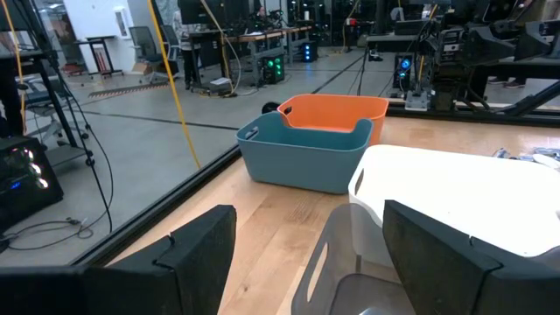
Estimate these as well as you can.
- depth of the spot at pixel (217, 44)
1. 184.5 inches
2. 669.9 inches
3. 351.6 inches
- 1
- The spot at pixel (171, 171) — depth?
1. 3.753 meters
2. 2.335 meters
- 2
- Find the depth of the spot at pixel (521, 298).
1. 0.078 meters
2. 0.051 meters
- 2
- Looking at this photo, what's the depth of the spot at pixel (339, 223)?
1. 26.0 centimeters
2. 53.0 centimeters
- 1
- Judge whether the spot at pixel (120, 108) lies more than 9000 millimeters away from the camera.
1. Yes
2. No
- 2
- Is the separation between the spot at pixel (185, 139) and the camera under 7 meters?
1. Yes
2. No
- 1
